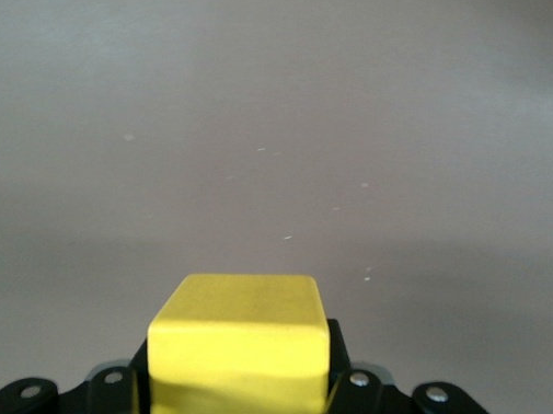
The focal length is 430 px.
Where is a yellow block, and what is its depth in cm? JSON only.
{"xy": [238, 342], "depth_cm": 11.5}
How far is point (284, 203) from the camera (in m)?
0.356
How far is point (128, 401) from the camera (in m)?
0.106
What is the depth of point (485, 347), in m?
0.369
